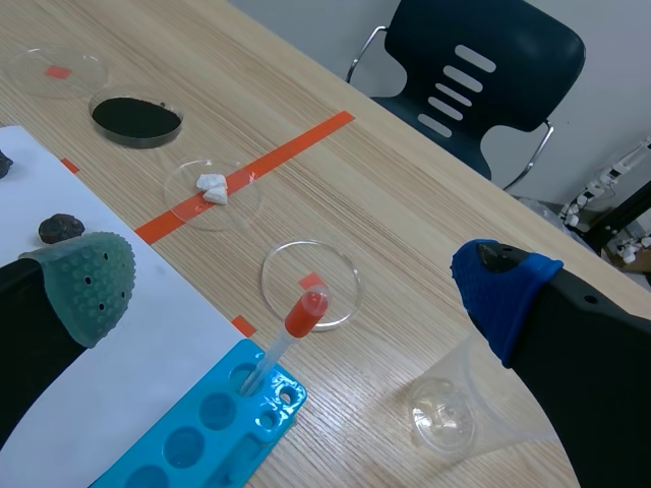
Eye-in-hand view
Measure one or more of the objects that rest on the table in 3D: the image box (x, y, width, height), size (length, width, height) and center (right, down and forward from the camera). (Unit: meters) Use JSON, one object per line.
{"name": "clear petri dish", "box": [410, 377, 66, 82], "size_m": [0.054, 0.013, 0.069], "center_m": [0.081, 0.122, 0.277]}

